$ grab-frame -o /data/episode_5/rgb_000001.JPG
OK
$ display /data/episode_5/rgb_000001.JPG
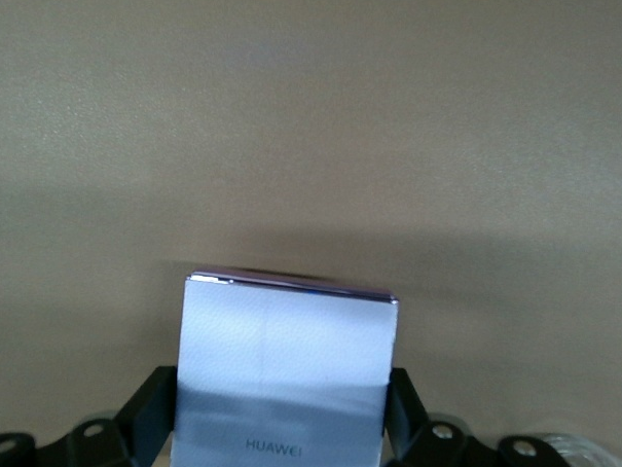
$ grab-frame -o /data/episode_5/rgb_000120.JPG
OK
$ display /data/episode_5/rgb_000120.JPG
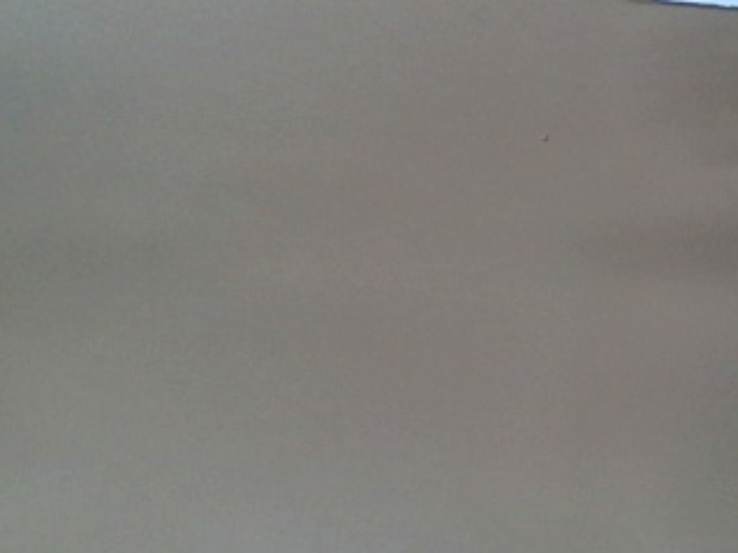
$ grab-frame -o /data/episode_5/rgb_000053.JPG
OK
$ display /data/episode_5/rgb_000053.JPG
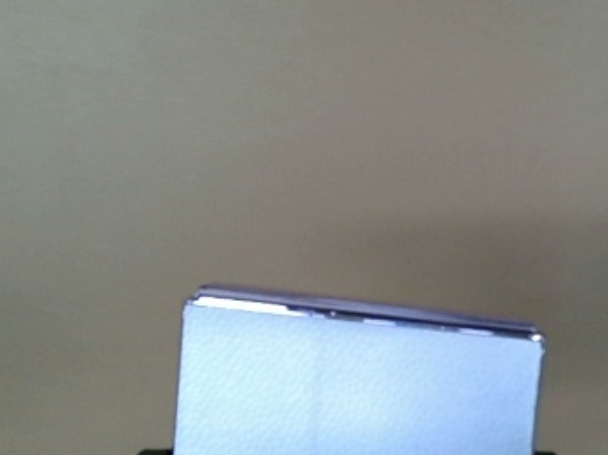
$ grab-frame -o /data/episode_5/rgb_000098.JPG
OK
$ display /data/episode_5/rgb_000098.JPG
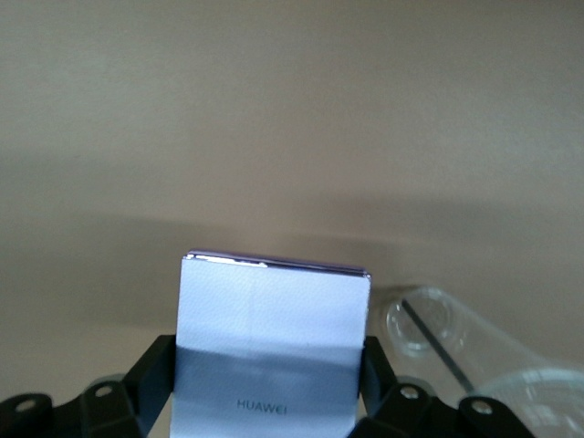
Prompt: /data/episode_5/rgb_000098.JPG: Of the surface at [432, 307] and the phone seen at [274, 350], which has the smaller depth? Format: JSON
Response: {"estimate": "phone seen at [274, 350]"}

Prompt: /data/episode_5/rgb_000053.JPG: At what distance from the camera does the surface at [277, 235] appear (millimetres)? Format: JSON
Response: {"estimate_mm": 477}

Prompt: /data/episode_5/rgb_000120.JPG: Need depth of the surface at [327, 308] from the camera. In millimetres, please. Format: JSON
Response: {"estimate_mm": 585}

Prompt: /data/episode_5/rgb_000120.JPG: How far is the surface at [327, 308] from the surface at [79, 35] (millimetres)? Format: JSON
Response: {"estimate_mm": 215}

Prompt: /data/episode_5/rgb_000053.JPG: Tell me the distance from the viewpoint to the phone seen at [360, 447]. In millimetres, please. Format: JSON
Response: {"estimate_mm": 133}

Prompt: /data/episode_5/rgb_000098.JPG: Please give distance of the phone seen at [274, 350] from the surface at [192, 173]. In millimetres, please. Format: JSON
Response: {"estimate_mm": 175}

